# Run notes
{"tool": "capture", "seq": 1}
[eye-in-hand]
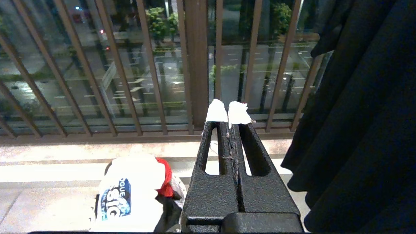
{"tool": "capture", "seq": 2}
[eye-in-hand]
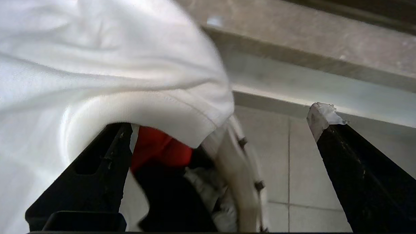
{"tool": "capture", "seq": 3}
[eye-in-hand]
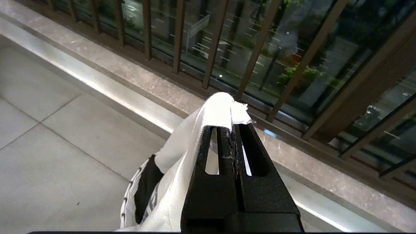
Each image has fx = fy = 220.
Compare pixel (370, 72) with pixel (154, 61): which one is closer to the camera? Pixel (370, 72)
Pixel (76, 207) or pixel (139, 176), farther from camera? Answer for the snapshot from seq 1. Pixel (76, 207)
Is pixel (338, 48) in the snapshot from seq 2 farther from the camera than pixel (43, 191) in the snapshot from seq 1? No
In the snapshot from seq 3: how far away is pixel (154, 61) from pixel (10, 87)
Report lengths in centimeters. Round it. 80 cm
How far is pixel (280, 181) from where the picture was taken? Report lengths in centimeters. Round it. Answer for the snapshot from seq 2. 54 cm
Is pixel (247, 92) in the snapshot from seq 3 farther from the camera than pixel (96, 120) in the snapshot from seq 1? No
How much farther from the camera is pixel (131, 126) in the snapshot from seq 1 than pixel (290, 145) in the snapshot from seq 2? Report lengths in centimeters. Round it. 54 cm
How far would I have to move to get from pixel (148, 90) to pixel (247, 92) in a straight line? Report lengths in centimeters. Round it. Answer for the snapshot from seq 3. 36 cm
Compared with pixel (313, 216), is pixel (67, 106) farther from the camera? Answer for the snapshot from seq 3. Yes
